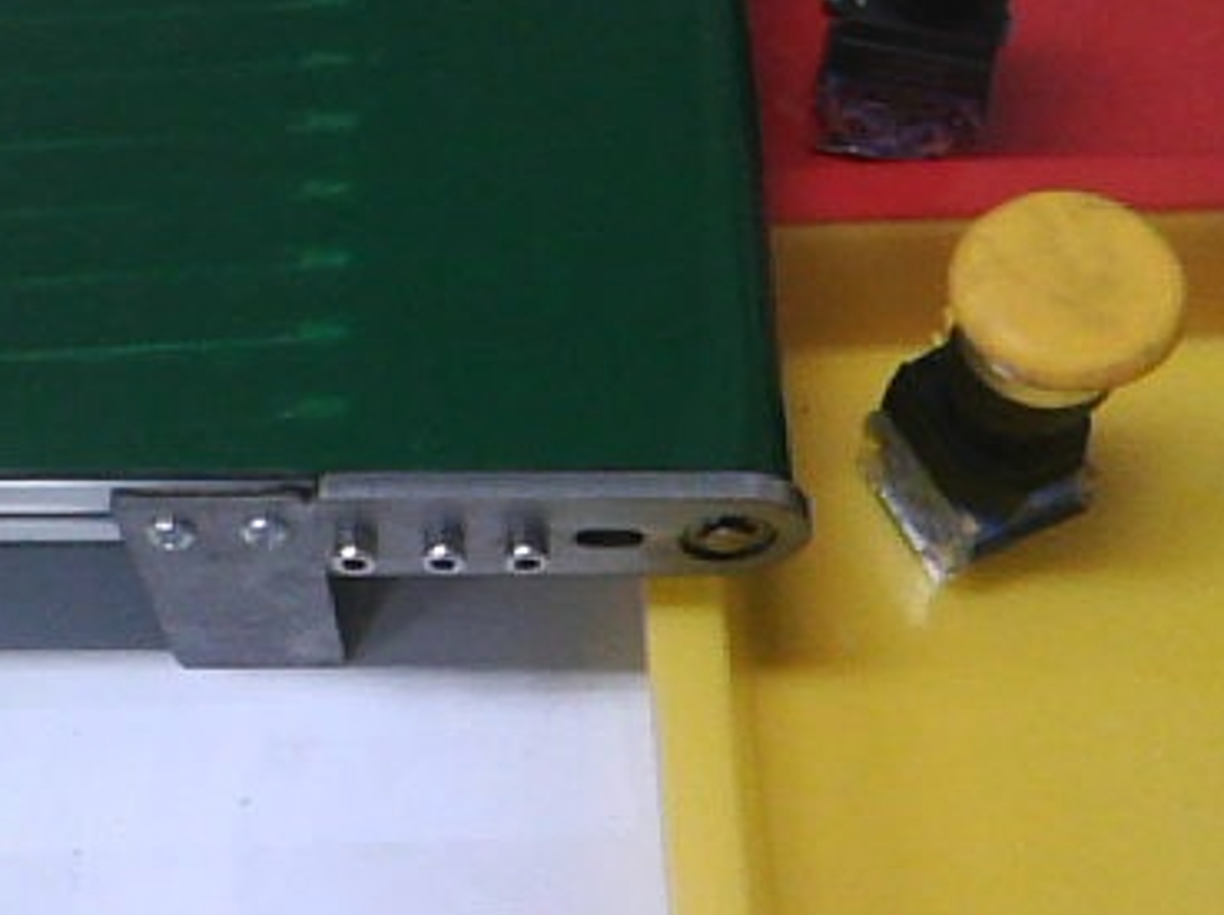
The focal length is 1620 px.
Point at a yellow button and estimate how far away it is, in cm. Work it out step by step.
Location: (1066, 293)
Opposite edges: (977, 353), (1156, 233)
Apparent size = √((1156 − 977)² + (353 − 233)²) = 216 px
Actual size ≈ 3.7 cm
Depth = focal length × actual size ÷ apparent size = 1620 × 3.7 ÷ 216 = 27.8 cm
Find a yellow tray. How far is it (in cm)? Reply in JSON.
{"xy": [1089, 856], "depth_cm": 30.3}
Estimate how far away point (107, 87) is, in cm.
30.2
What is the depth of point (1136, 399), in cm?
34.6
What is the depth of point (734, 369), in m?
0.271
